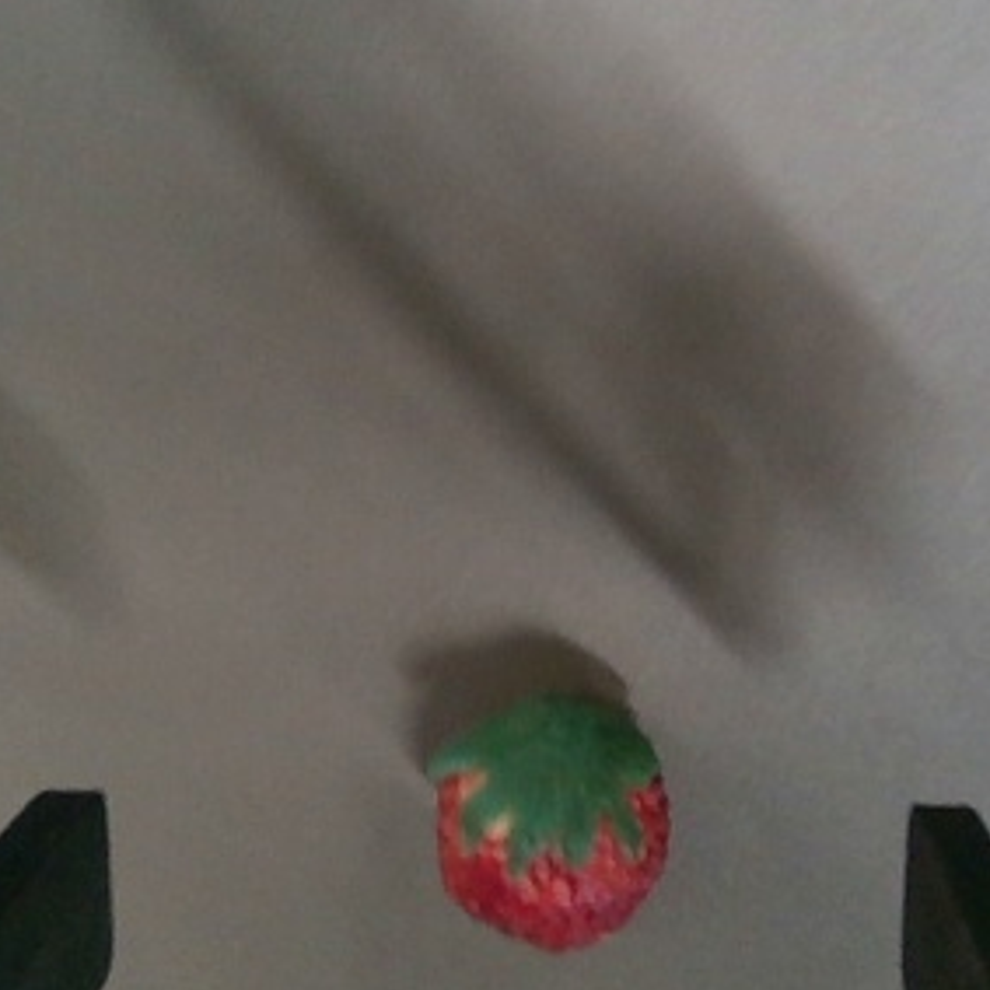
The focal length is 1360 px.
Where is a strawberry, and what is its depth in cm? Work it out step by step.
Position in the image: (550, 792)
Edge pixels: (540, 698), (564, 949)
Size in the image = sqrt((564 - 540)^2 + (949 - 698)^2) = 252 px
Actual size ≈ 3.2 cm
Distance = focal length * actual size / size in the image = 1360 * 3.2 / 252 = 17.3 cm
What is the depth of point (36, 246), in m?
0.174
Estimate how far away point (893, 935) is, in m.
0.197
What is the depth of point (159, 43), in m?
0.164
